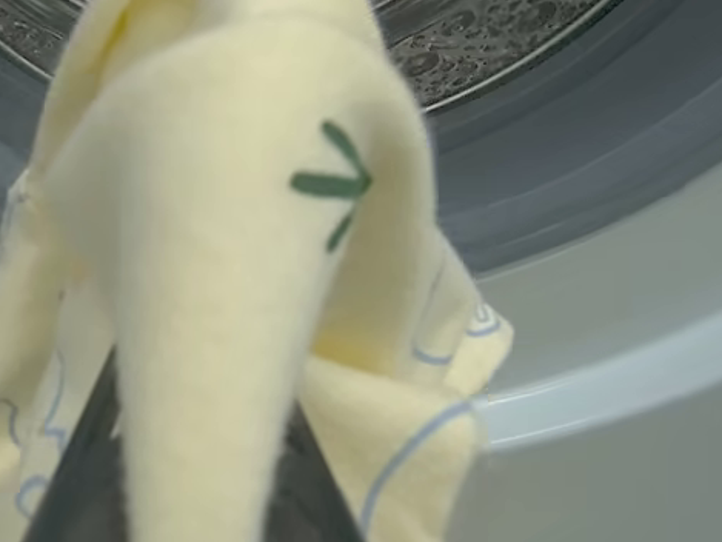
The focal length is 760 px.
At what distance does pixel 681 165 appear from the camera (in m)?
0.25

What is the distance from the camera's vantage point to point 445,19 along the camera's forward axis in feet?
1.76

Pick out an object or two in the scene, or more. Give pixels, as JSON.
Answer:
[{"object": "clothes", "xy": [223, 168]}]

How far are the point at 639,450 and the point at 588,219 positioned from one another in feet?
0.38

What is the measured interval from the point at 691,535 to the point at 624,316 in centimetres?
15.6

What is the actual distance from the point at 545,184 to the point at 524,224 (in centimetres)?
1.4

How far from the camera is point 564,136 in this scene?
27.0 cm

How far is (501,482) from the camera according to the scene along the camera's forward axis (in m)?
0.33

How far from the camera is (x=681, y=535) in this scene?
39.5 cm

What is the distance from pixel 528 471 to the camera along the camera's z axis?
0.33m

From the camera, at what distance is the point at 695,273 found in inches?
11.53

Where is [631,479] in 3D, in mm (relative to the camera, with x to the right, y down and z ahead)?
(110, 86, 347)

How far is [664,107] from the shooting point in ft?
0.82

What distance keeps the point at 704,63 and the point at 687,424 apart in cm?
14.3

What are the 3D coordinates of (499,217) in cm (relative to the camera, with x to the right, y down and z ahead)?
(4.3, -1.7, 25.6)
